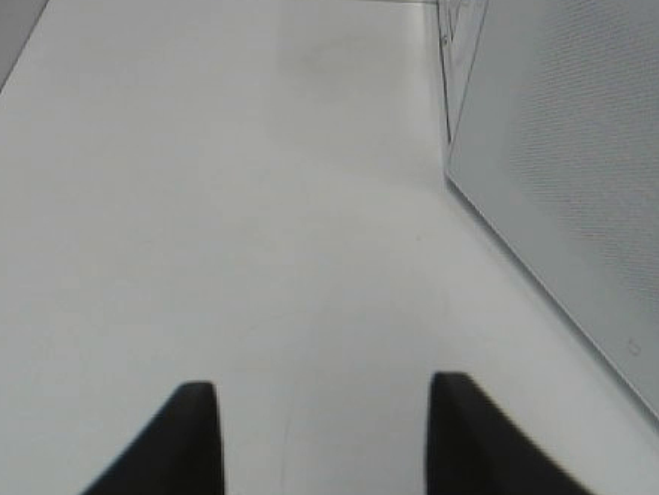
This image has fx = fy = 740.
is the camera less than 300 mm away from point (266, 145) No.
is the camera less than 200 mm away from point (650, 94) No.
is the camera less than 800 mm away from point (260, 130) Yes.
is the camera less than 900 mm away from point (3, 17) Yes.
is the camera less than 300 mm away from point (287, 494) No.
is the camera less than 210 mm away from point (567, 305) No.
